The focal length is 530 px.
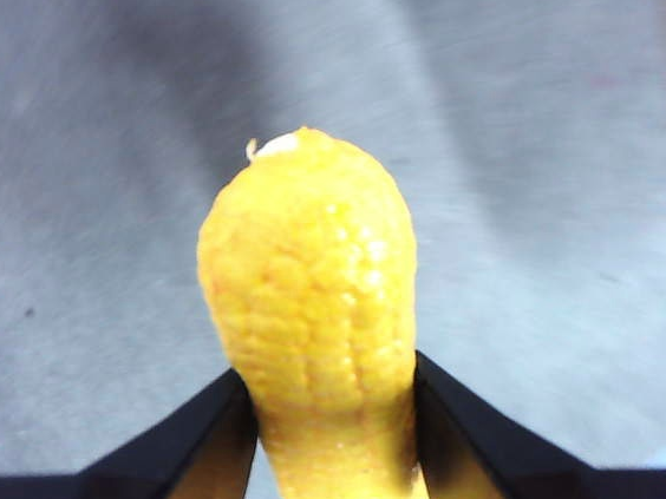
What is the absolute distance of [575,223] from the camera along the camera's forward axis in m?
0.35

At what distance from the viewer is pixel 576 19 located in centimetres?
35.7

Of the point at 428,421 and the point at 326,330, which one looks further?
the point at 428,421

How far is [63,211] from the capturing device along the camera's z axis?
28.1 centimetres

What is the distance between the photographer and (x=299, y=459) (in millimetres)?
152

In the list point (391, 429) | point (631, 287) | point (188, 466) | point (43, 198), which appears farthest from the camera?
point (631, 287)

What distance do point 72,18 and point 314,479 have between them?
0.27 meters

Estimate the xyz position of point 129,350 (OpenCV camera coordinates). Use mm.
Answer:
(-107, 54, 282)

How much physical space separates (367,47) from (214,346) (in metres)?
0.20

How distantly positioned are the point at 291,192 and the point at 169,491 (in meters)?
0.07

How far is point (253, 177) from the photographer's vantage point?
0.13 metres

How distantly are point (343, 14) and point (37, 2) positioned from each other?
166 mm

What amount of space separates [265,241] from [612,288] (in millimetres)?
309

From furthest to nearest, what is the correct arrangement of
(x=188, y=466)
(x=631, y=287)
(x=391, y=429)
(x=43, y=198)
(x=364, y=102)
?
(x=631, y=287) > (x=364, y=102) > (x=43, y=198) > (x=391, y=429) > (x=188, y=466)

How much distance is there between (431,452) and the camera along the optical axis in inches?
5.96

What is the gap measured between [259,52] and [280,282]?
225 mm

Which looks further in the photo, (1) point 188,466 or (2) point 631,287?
(2) point 631,287

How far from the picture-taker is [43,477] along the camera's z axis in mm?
86

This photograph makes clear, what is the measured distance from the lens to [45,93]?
0.28 m

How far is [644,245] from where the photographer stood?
365mm

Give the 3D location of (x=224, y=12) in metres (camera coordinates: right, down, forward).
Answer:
(-0.061, -0.135, 0.309)

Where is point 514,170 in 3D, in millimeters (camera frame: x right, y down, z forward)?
(116, -51, 344)

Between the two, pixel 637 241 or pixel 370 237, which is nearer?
pixel 370 237
